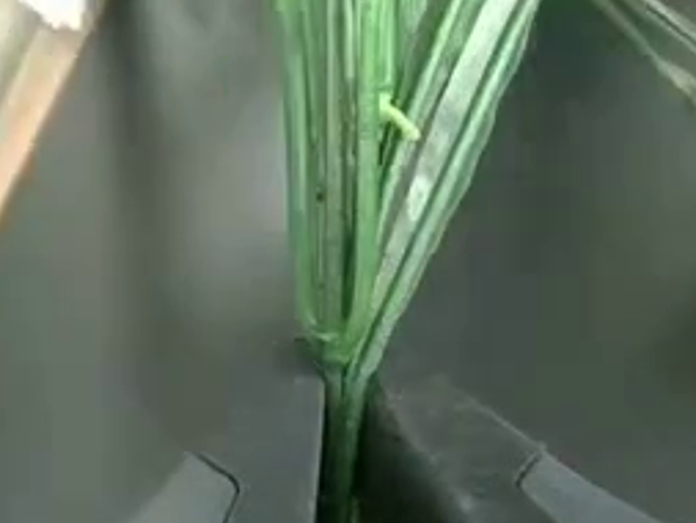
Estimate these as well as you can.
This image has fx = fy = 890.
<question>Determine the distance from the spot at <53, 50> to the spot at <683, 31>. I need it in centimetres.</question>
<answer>37.5 cm.</answer>
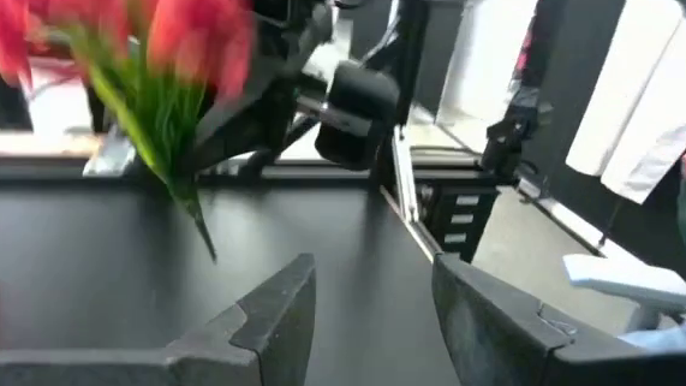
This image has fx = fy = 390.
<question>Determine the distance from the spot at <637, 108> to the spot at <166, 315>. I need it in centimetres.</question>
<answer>222.8 cm.</answer>
